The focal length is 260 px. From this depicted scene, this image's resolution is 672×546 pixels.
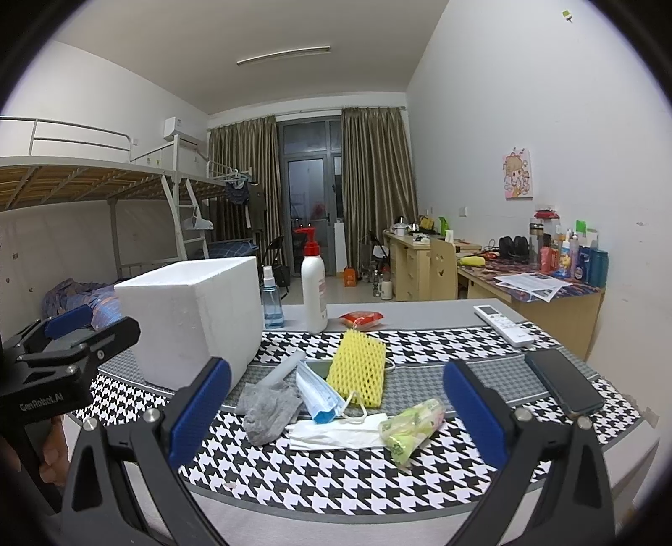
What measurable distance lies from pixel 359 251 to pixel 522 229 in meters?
2.79

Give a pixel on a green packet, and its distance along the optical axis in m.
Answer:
(414, 424), 0.207 m

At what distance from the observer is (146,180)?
1.63 metres

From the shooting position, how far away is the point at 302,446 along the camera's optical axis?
0.22 m

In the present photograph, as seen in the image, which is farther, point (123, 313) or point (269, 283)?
point (269, 283)

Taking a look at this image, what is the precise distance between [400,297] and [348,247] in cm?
142.5

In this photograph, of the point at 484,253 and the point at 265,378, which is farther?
the point at 484,253

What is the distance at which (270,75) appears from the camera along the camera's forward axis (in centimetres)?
270.1

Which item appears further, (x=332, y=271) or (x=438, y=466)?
(x=332, y=271)

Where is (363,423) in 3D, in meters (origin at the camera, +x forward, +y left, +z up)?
(0.243, -0.028, -0.145)

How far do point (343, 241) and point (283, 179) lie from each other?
142.8 centimetres

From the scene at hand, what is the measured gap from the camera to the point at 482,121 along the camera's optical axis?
4.686 ft

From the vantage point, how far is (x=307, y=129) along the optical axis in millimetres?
3702

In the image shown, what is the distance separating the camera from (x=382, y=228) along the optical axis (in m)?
3.88

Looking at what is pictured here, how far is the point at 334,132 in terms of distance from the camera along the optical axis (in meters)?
3.69

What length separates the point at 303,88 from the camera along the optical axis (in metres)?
3.19

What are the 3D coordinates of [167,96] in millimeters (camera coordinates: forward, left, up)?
(2340, 2455, 2755)

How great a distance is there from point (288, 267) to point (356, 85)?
10.398ft
